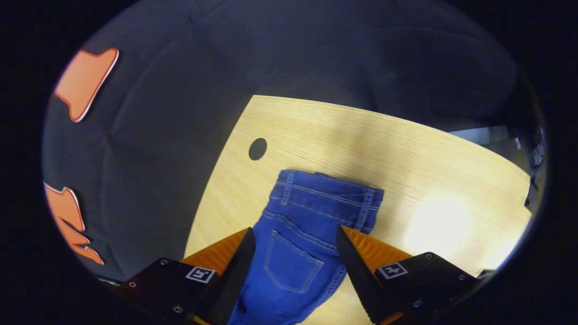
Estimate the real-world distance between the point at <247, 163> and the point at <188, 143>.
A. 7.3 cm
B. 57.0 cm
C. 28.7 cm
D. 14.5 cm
D
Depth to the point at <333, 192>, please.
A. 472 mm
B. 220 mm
B
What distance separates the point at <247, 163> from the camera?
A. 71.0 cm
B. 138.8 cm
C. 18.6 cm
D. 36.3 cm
D
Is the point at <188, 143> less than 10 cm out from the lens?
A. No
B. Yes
A
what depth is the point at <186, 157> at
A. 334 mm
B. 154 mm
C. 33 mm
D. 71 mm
A
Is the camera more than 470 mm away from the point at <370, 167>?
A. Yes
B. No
B
